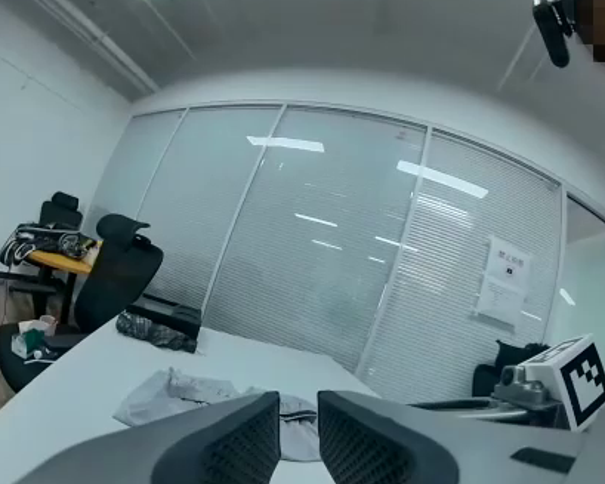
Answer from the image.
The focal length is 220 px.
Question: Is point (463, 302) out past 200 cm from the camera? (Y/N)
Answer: N

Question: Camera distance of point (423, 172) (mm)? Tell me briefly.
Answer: From the lens, point (423, 172) is about 1343 mm away.

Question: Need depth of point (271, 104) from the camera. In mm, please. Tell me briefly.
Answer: In this image, the depth of point (271, 104) is roughly 1749 mm.

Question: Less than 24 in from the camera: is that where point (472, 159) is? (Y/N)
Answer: N

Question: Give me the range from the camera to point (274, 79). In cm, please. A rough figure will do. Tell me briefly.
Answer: The estimated depth of point (274, 79) from the camera is 184 cm.

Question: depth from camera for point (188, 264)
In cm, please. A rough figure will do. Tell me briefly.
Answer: From the viewpoint of this photo, point (188, 264) is 153 cm away.

